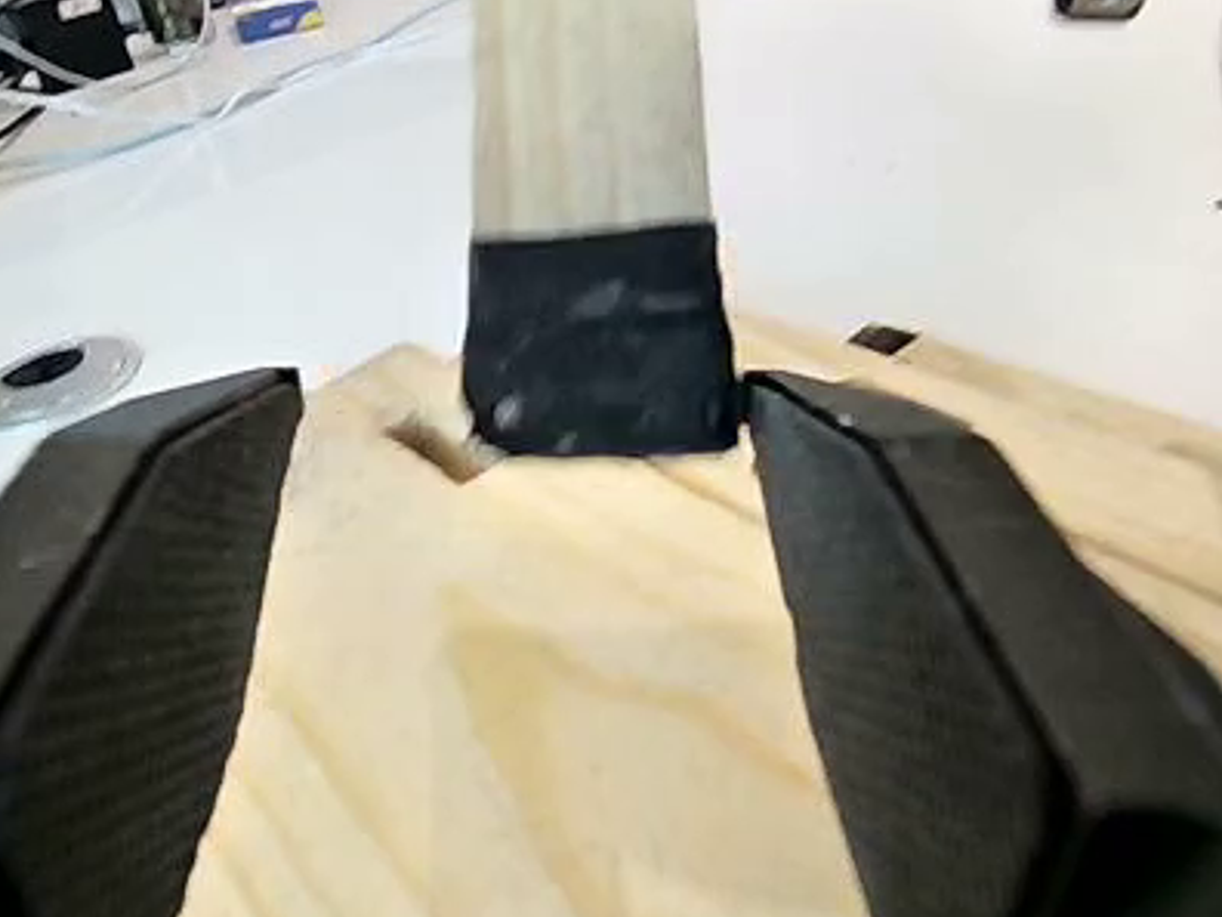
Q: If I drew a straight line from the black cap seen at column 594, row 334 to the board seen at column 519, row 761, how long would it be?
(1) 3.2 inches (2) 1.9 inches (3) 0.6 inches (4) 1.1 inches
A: 1
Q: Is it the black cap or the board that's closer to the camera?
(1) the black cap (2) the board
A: 1
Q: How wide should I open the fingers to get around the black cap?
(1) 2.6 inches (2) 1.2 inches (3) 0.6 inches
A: 2
